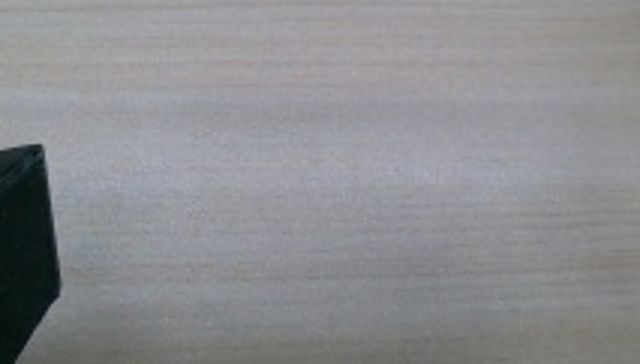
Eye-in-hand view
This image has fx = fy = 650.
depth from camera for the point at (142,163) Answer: 13 centimeters
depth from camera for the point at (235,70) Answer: 14 centimeters
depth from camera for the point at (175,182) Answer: 13 centimeters
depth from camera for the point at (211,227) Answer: 12 centimeters
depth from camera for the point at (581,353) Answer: 12 centimeters
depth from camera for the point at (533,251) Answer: 13 centimeters
